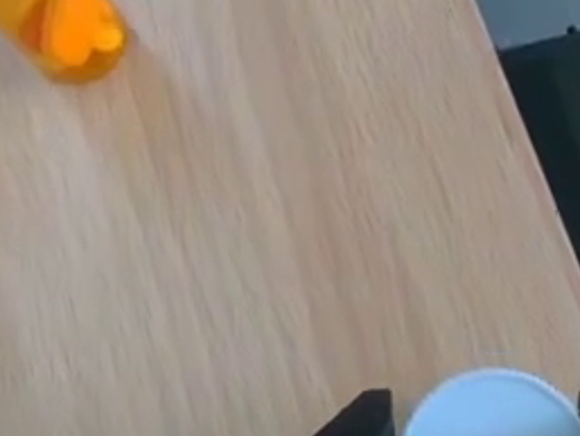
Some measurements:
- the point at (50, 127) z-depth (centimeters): 17.8
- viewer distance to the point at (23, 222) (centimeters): 17.3
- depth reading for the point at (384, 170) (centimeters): 16.7
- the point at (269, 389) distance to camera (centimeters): 15.8
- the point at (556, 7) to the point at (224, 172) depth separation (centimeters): 106.6
